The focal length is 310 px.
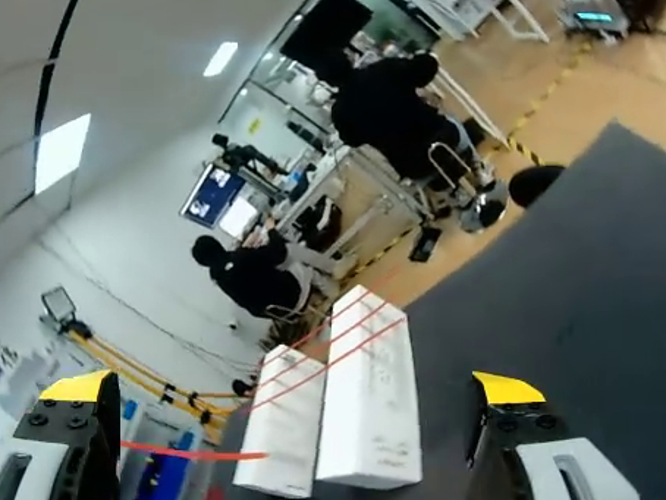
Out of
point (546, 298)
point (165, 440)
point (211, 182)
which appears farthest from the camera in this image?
point (211, 182)

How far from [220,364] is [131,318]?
945 millimetres

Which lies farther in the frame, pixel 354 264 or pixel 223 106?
pixel 223 106

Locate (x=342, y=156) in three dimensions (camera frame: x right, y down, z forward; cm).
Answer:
(6.5, -55.9, 179.4)

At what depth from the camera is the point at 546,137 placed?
1.38m

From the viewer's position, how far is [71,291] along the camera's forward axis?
1.97 meters

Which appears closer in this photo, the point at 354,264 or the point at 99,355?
the point at 99,355

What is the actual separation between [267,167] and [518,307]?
134.70 inches

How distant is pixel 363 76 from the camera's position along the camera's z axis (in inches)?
48.96

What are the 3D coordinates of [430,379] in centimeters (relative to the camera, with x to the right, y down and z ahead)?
(13.6, 17.3, 38.1)

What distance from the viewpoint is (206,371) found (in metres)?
2.50

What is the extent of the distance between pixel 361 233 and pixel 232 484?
2.46m

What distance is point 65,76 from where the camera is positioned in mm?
1239

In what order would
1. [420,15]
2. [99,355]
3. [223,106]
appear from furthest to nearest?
[223,106] → [420,15] → [99,355]

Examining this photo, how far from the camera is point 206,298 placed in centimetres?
301.8

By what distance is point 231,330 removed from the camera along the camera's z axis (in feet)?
9.75

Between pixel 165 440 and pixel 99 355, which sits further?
pixel 165 440

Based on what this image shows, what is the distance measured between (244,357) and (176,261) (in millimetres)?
1263

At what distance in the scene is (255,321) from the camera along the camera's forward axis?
325.6 cm

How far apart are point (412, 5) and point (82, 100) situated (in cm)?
532.7

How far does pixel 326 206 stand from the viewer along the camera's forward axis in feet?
11.58

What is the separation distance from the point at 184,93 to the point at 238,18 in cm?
131.6

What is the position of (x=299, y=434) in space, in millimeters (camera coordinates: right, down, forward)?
(-47, 318, 462)
